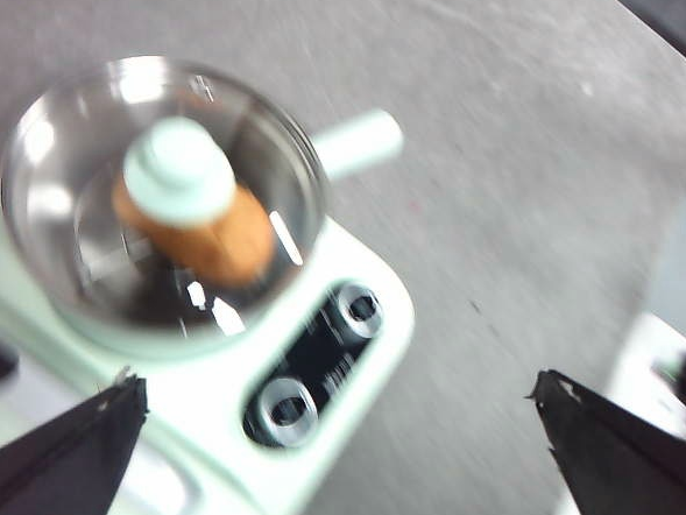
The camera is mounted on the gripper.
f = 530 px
- range to the spot at pixel <683, 371>: 52 centimetres
- the spot at pixel <297, 93> depth value: 50 centimetres
- depth at the spot at pixel <473, 112>: 56 centimetres
- deeper object, the spot at pixel <298, 153> vs the spot at pixel <0, 399>: the spot at pixel <298, 153>
- estimated depth of the spot at pixel <451, 432>: 43 centimetres
- depth of the spot at pixel <436, 119>: 54 centimetres
